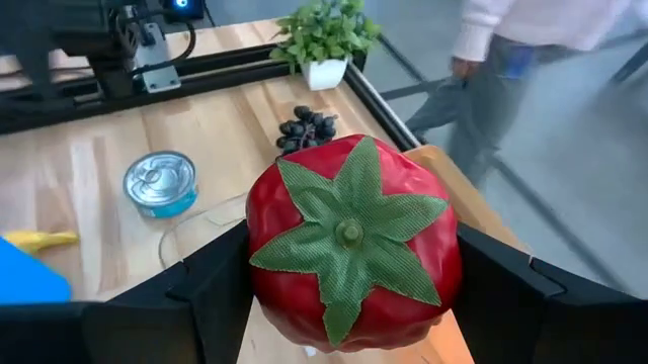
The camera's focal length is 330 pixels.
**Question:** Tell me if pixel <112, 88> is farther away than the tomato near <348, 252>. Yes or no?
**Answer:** Yes.

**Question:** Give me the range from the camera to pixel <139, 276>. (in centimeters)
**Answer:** 36.9 cm.

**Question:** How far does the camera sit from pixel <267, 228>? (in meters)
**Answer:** 0.081 m.

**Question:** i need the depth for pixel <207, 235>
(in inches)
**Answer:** 16.0 in.

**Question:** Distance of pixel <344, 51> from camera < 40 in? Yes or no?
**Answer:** Yes.

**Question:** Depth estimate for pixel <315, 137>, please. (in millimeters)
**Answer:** 484 mm.

